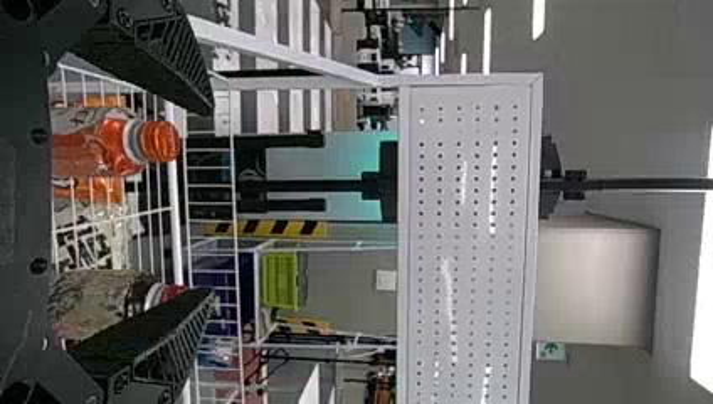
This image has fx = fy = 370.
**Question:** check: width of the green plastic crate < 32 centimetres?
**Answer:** yes

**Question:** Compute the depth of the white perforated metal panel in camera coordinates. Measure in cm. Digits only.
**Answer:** 50.8

